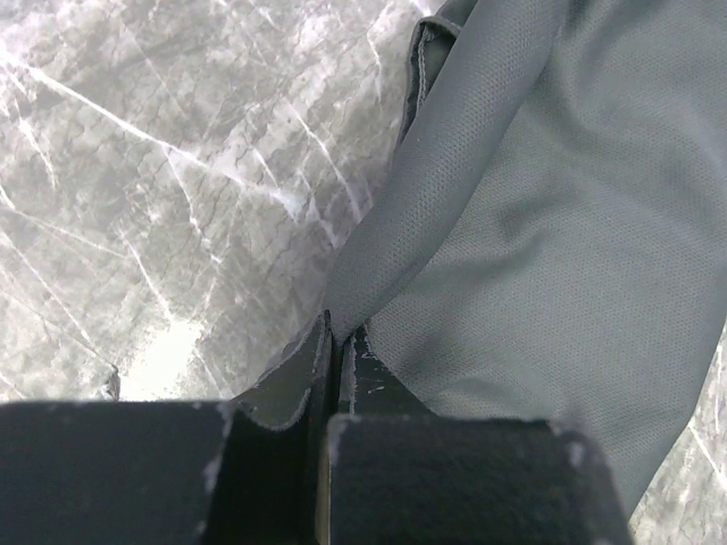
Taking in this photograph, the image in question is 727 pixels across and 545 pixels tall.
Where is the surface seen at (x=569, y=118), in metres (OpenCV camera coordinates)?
(0.087, -0.066, 0.185)

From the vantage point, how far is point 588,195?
0.19m

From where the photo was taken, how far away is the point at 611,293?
186 mm

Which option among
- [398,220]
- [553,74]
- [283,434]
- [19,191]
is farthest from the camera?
[553,74]

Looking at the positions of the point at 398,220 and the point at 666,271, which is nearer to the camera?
the point at 398,220

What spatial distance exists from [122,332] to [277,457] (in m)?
0.14

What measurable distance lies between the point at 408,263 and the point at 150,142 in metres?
0.11

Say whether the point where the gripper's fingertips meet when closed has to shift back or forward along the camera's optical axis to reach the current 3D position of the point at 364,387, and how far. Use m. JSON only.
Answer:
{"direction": "back", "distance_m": 0.062}

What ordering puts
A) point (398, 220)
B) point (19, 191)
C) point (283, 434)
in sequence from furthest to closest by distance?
point (19, 191) → point (398, 220) → point (283, 434)

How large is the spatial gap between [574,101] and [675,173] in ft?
0.18

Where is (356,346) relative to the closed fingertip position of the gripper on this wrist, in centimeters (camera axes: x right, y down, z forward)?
(0.4, 0.1, -3.5)

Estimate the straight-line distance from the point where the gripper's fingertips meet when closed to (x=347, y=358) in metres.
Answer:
0.04

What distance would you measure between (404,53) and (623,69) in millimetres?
94

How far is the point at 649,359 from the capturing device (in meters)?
0.19

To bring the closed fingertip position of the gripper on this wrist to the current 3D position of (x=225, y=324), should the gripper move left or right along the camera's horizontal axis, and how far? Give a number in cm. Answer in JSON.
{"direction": "left", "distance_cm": 4.7}

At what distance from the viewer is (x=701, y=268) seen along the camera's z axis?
7.50 inches

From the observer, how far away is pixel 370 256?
13.5 cm

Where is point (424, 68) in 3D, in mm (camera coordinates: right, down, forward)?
(27, -89, 191)

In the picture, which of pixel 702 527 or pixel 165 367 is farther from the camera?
pixel 702 527

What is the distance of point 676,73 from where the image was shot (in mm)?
194

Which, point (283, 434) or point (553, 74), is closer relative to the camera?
point (283, 434)

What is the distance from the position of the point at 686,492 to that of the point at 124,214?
11.45 inches

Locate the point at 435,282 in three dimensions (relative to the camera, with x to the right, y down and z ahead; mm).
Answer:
(29, 3, 174)

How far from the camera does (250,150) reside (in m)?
0.18

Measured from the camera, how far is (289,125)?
18.1cm

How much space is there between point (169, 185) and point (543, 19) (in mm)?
143

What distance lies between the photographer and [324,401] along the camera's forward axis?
8.2 centimetres
